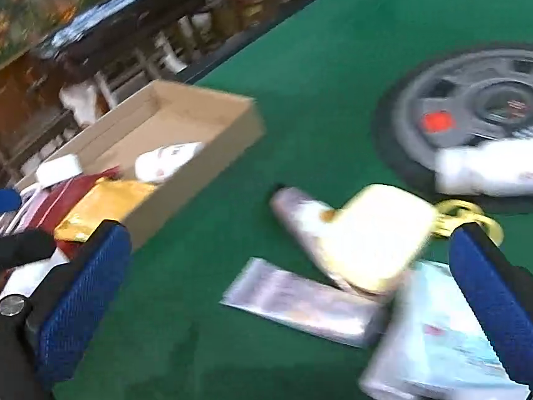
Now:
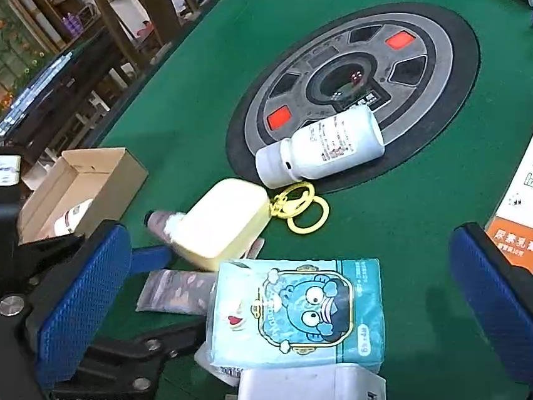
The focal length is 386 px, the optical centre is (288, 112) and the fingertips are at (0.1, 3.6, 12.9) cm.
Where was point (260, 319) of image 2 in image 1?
[460, 334]
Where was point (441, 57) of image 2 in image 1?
out of view
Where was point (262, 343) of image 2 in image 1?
[467, 360]
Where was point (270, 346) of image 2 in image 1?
[471, 364]
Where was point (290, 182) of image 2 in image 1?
[463, 193]
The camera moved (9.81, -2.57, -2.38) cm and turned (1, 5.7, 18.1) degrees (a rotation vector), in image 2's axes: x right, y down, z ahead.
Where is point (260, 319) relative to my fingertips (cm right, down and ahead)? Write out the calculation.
Match in image 1: (460, 334)
Lens distortion: too large to triangulate
Depth ≈ 15.3 cm
Right of the camera ≈ -1.2 cm
Down from the camera ≈ 9.2 cm
From the fingertips = (right, down, depth) − fingertips = (-1.2, 9.2, 15.3) − (0.1, 3.6, 12.9) = (-1.3, 5.6, 2.4) cm
Would the fingertips close on that exact spot? no
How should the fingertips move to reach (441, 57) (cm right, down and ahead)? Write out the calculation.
Match in image 1: out of view, so can't triangulate
Depth ≈ 27.7 cm
Right of the camera ≈ 11.7 cm
Down from the camera ≈ -4.2 cm
From the fingertips = (right, down, depth) − fingertips = (11.7, -4.2, 27.7) − (0.1, 3.6, 12.9) = (11.6, -7.8, 14.8) cm
Would the fingertips close on that exact spot? no
